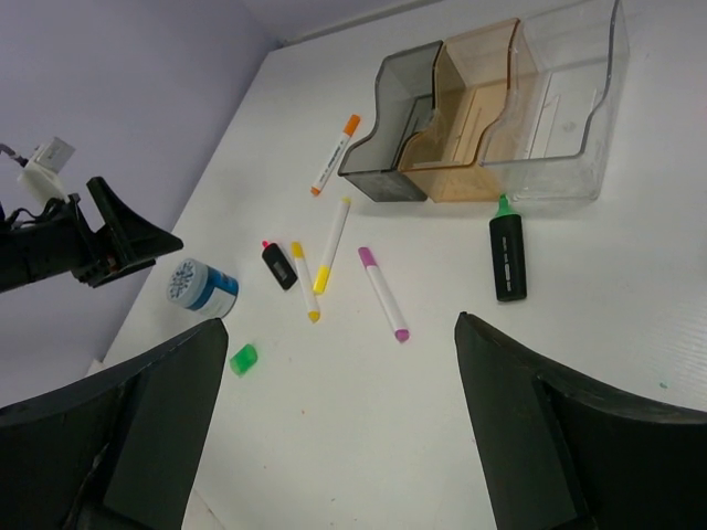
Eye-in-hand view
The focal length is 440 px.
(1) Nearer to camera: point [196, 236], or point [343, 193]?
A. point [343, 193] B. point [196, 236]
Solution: A. point [343, 193]
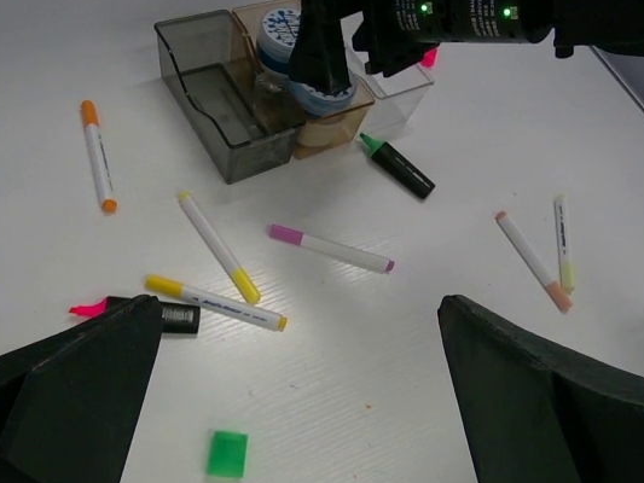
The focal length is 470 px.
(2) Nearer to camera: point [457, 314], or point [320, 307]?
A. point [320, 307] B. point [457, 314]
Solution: B. point [457, 314]
